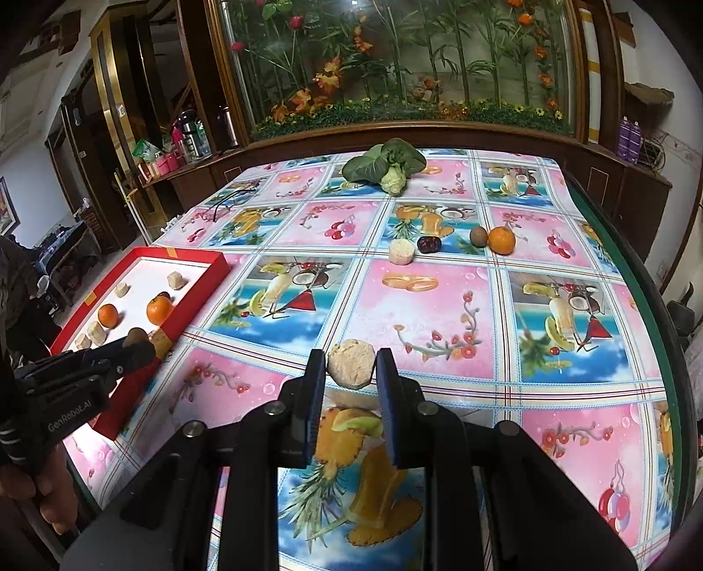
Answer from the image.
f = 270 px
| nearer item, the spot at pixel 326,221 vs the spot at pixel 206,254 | spot at pixel 206,254 |
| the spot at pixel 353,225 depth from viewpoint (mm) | 345 |
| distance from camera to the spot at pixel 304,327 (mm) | 232 |
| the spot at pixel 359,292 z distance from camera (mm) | 252 |
